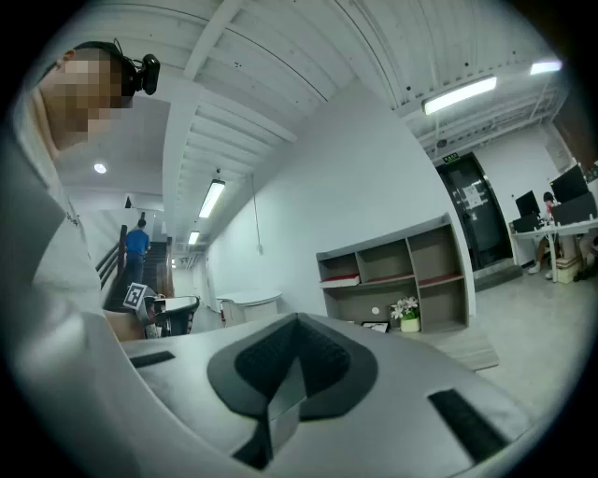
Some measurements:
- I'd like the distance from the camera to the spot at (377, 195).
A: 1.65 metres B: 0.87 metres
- B: 0.87 metres
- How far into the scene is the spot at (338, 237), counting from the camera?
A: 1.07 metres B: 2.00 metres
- A: 1.07 metres
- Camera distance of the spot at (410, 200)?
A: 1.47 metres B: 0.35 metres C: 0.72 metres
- C: 0.72 metres
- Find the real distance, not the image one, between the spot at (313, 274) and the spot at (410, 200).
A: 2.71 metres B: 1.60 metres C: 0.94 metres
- C: 0.94 metres
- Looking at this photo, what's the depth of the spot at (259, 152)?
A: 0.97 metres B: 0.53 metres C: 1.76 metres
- C: 1.76 metres
